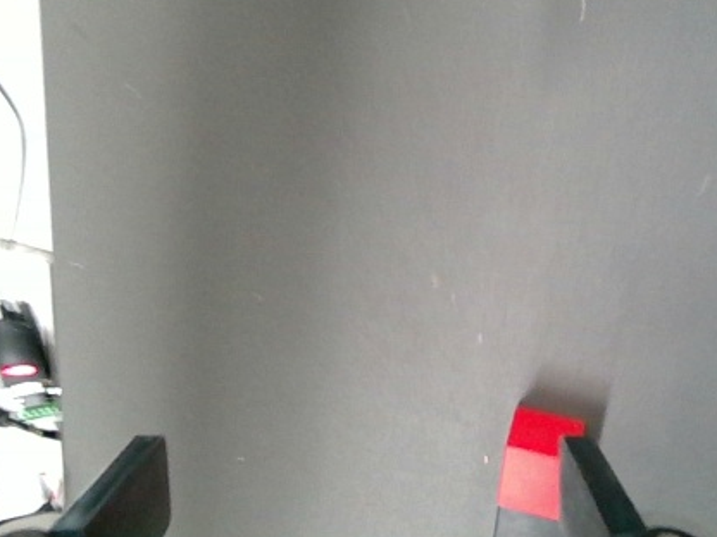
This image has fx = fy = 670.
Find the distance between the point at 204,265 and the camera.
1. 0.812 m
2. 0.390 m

2.

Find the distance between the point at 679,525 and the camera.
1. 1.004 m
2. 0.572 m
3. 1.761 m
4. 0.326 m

4.

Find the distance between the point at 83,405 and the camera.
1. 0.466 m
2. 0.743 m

1.

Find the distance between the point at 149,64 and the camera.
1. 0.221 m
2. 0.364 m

2.

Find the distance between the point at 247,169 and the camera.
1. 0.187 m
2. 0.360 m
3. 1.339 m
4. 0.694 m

2.

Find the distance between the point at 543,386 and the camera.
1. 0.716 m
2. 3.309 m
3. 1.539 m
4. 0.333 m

4.

